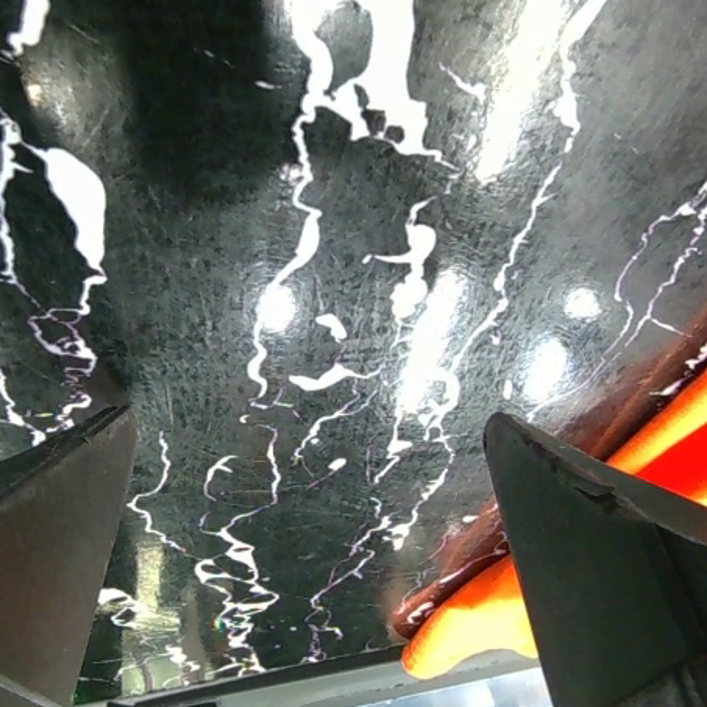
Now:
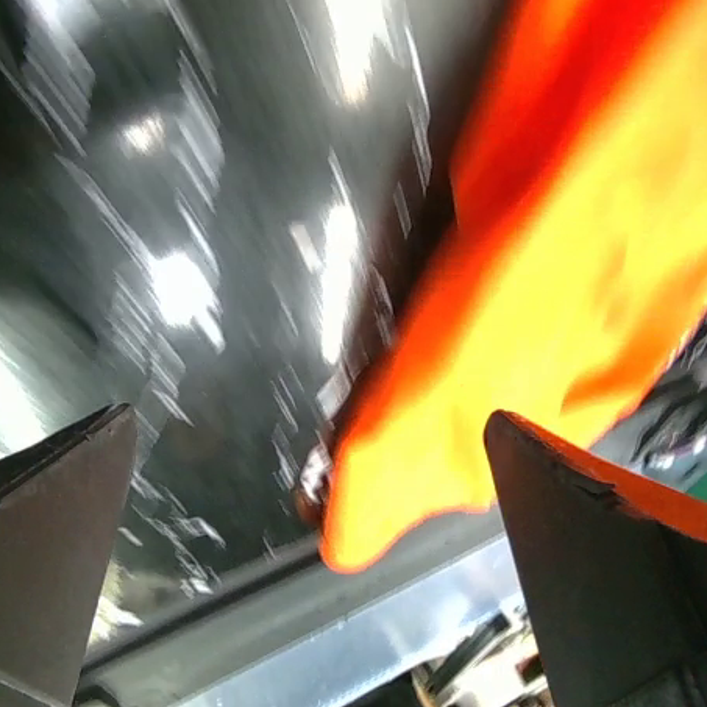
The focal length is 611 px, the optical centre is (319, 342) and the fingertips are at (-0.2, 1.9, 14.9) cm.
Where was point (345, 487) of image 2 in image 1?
[437, 623]
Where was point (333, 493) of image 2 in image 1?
[427, 625]
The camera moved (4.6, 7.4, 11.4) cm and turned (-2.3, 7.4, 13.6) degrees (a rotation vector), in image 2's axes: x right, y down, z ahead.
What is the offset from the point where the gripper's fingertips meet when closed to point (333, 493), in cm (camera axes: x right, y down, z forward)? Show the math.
In image 1: (427, 625)
Lens distortion: small
Without the rotation = (427, 625) rotated by (2.3, -7.4, -13.6) degrees = (405, 568)
Parallax in y = 568 − 493 = 75 px
Pixels from centre = 568 − 342 = 226 px
Depth = (focal length × move down − pixels from centre × move ahead) ÷ parallax = (611 × 7.4 − 226 × 11.4) ÷ 75 = (4521.4 − 2576.4) ÷ 75 = 1945 ÷ 75 = 25.9 cm
Right of the camera = (x − centre x) × depth ÷ focal length = (333 − 319) × 25.9 ÷ 611 = 0.6 cm
Down from the camera = (y − centre y) × depth ÷ focal length = (493 − 342) × 25.9 ÷ 611 = 6.4 cm
From the fingertips = (right, down, depth) − fingertips = (0.6, 6.4, 25.9) − (-0.2, 1.9, 14.9) = (0.8, 4.5, 11.0) cm
Would closing now pinch that exact spot? no
